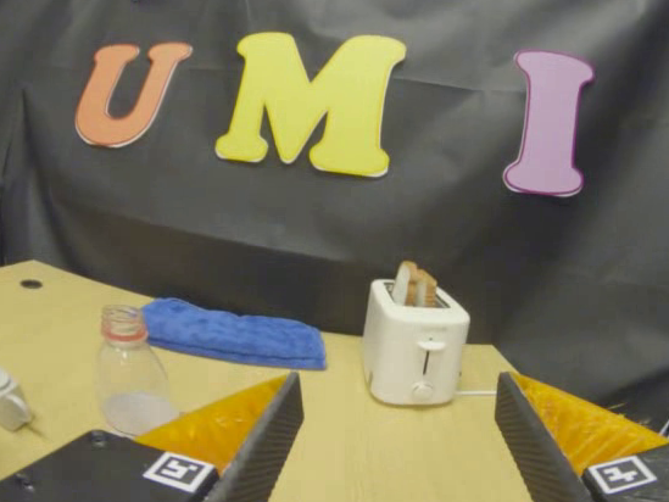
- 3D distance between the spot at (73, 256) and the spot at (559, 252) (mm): 1188
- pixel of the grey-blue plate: no grey-blue plate in view
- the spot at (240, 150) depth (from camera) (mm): 772
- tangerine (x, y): no tangerine in this image
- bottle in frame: yes
